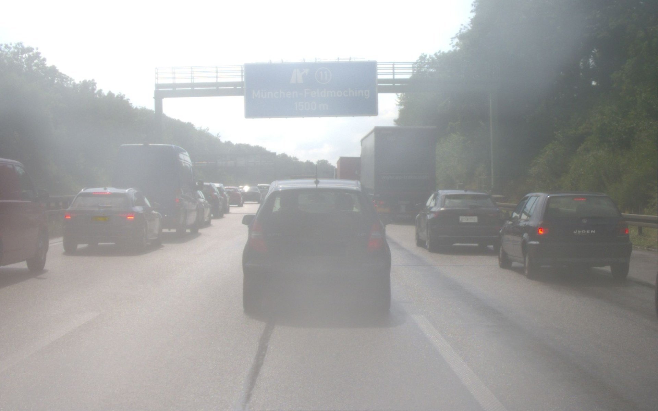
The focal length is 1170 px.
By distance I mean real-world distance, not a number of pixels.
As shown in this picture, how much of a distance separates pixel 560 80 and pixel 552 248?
54.0 metres

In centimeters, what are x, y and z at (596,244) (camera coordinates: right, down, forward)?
(417, 66, 1817)

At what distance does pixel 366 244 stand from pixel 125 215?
12950 mm

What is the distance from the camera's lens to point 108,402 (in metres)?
8.15

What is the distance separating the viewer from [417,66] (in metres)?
70.1

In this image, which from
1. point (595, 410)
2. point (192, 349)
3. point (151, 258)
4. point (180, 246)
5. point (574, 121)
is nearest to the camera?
point (595, 410)

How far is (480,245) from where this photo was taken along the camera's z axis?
25970mm

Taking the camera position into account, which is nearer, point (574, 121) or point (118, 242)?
point (118, 242)

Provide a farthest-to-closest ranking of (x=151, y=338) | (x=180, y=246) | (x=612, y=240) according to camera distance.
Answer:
(x=180, y=246), (x=612, y=240), (x=151, y=338)

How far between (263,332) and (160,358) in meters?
2.79

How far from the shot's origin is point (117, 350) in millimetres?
10530

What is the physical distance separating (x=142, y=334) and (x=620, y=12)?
39.9 meters

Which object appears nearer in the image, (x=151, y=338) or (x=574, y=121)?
(x=151, y=338)

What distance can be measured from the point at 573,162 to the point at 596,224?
4458 centimetres

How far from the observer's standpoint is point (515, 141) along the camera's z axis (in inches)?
3142

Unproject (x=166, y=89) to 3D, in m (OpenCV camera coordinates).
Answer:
(-9.64, -6.66, 70.71)

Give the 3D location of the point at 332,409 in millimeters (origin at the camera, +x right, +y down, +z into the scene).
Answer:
(39, 1428, 8088)

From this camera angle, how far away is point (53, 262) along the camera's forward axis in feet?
67.2

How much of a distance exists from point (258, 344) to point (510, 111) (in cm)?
7038

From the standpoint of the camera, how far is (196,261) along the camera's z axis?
77.1 feet

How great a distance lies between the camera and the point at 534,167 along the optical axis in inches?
2875

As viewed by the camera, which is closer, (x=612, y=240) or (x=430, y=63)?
(x=612, y=240)

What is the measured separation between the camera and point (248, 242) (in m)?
13.3
